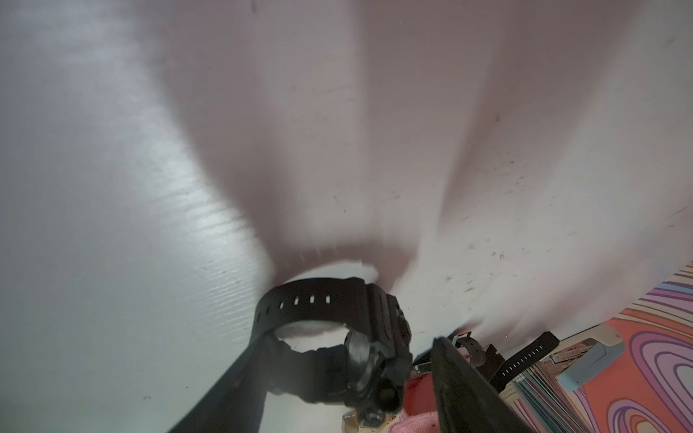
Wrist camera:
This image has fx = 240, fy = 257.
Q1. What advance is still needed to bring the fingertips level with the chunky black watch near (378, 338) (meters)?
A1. approx. 0.014 m

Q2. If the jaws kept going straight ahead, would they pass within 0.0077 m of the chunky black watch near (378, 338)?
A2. no

